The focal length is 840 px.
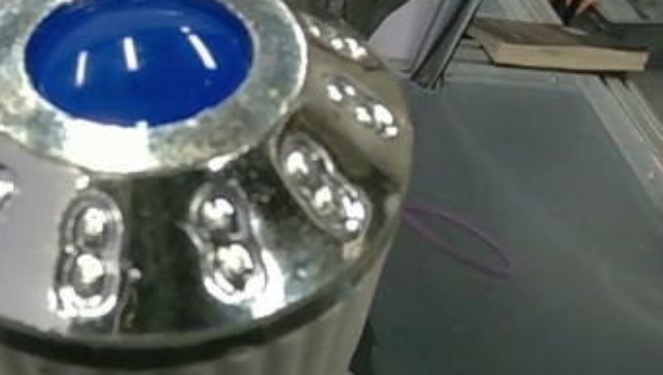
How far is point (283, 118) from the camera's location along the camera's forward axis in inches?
2.48

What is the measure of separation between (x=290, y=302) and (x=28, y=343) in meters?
0.019

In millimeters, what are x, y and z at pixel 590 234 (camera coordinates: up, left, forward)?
(-47, -252, 880)

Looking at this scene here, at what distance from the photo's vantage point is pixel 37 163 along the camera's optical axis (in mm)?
60

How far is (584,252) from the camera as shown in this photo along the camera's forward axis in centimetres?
85.8

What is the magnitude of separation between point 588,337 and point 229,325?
76.8 centimetres

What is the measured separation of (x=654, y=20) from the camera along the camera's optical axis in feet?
8.909

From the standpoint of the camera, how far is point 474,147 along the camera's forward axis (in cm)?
92.5

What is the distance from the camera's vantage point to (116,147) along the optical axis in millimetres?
60

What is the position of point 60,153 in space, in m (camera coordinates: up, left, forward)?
(0.003, 0.020, 0.060)

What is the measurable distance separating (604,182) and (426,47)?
23.9cm

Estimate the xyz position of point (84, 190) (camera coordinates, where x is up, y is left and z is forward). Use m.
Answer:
(0.000, 0.018, 0.059)

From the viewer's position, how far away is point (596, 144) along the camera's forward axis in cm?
99.9

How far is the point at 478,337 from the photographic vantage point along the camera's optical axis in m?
0.738

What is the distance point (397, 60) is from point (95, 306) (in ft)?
3.093

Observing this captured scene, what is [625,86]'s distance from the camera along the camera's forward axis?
110.1 centimetres

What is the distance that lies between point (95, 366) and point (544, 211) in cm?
85.8

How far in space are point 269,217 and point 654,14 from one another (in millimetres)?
2893
